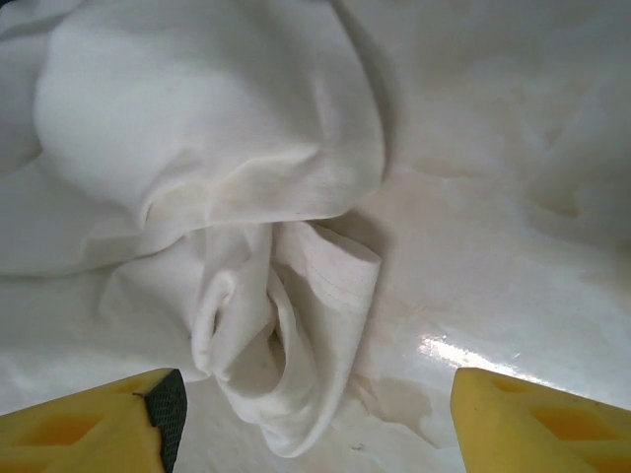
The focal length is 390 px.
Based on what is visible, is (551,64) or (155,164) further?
(155,164)

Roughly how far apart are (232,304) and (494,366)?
0.340ft

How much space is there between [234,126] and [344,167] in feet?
0.146

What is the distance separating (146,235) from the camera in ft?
0.670

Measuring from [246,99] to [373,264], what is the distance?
0.076m

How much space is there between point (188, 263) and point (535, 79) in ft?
0.567

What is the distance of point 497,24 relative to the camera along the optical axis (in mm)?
104

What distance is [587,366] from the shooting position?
111 mm

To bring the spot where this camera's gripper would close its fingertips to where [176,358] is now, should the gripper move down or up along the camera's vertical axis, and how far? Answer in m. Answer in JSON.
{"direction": "down", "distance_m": 0.029}

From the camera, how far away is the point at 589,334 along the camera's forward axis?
10.8 cm

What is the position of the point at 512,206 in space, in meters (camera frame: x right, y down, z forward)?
(0.058, -0.010, 0.114)

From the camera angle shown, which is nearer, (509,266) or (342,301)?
(509,266)

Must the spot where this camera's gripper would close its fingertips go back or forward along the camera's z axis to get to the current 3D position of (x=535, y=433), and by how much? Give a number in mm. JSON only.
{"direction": "back", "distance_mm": 32}

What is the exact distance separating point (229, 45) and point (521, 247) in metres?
0.119

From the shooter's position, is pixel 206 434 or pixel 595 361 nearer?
pixel 595 361

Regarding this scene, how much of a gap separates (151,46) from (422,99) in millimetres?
103

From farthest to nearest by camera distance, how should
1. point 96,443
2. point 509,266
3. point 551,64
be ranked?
point 509,266 > point 551,64 > point 96,443

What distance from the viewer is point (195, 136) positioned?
6.12 inches

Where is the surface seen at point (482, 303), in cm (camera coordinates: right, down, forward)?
(5.5, 2.1, 12.8)

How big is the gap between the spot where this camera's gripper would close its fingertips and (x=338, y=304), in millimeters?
66

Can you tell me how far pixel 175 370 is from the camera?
9.1 cm

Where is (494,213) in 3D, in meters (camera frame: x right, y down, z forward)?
(0.055, -0.008, 0.118)

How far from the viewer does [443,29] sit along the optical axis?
0.375 feet

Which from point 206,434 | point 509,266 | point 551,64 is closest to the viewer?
point 551,64

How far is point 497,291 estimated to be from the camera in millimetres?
123

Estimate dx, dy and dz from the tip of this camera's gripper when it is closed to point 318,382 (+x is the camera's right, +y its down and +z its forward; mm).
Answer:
(1, 30, 84)

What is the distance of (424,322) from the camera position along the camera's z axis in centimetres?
14.6
